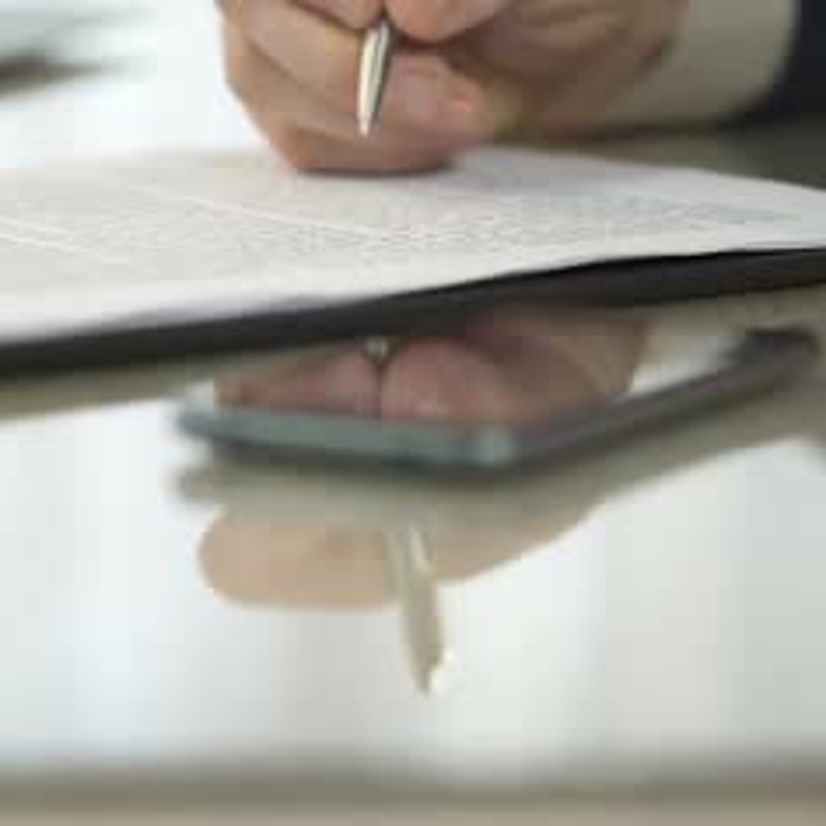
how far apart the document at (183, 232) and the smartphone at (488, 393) about 17.7 cm
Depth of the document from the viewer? about 104.7 cm
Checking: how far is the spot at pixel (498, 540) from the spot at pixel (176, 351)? about 14.2 cm
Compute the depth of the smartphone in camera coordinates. about 88.4 cm
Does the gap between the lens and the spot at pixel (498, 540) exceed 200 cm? nope
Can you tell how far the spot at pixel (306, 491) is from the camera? about 84.9 cm
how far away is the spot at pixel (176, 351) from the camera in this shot about 95.2 cm
